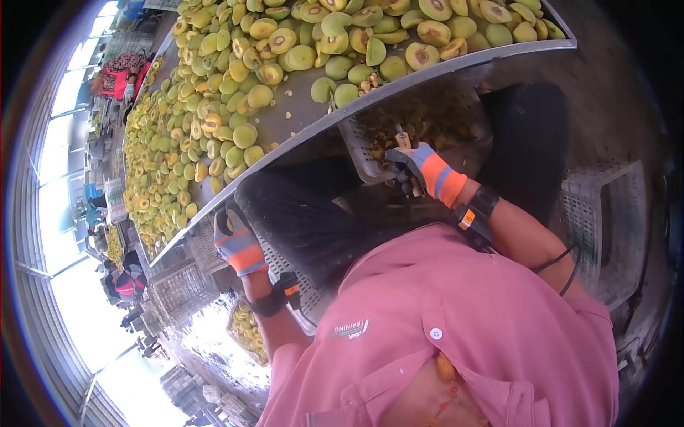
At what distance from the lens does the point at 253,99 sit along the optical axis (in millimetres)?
410

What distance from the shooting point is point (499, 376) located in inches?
4.17

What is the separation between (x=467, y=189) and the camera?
28.9 centimetres

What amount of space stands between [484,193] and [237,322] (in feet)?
4.147

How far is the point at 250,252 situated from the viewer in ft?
1.082

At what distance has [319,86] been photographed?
1.215ft

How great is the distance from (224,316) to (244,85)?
212.6 centimetres

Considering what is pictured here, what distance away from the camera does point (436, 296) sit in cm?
19.0

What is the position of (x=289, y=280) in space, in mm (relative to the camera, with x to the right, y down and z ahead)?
(-105, 99, 381)

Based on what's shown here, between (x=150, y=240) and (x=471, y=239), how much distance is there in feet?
5.654

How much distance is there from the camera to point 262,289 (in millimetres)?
336

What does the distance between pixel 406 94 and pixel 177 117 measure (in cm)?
82.6

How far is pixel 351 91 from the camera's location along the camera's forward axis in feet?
1.132

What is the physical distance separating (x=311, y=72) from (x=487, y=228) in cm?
45.5

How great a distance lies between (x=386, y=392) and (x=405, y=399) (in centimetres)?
2.0

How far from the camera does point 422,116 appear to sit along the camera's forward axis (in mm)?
543

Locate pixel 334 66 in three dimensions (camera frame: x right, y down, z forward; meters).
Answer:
(-0.024, -0.307, 0.340)

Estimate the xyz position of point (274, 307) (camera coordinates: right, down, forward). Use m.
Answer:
(-0.128, 0.145, 0.353)
